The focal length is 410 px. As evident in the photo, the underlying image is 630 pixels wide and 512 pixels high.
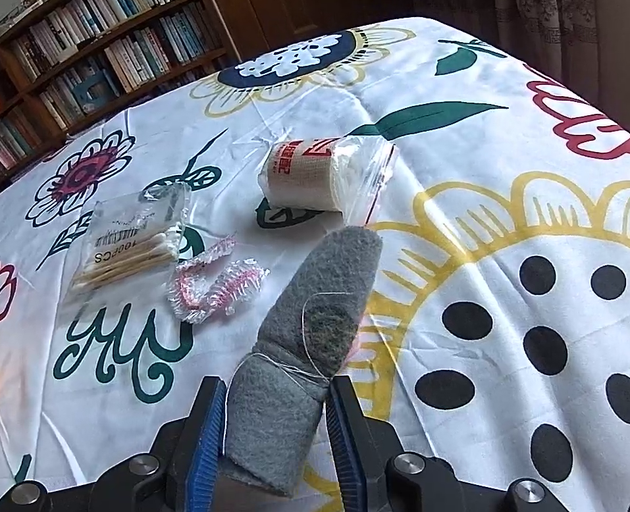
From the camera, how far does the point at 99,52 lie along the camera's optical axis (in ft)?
4.132

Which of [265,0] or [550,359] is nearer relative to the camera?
[550,359]

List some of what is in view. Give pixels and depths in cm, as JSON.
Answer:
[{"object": "cotton swab bag", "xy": [136, 250], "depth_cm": 22.7}, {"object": "bandage roll", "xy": [311, 174], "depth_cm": 19.2}]

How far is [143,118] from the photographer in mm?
410

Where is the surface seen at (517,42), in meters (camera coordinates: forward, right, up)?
(1.083, 0.678, 0.707)

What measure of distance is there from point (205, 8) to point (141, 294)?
1415 mm

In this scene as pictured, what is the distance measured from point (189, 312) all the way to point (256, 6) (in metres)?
1.632

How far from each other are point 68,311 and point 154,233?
0.251 ft

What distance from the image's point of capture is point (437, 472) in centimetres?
7.1

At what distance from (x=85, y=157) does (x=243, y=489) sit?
42.2 cm

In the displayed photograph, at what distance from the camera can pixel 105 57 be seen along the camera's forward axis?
127.4cm

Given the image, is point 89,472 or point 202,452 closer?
point 202,452

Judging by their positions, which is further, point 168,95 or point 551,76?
point 551,76

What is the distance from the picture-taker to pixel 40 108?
1.280 metres

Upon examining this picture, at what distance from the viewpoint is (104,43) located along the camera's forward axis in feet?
4.009

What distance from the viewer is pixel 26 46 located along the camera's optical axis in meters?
1.138

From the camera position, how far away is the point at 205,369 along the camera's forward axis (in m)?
0.166

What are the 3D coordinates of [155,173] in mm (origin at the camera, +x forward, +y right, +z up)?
(308, -128, 69)
